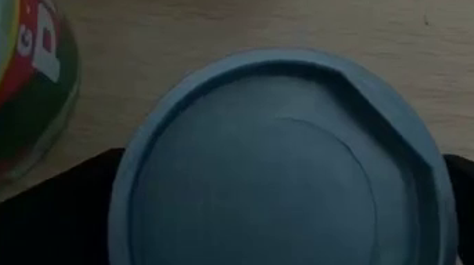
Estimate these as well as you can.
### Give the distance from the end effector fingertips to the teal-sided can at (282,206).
0.8 inches

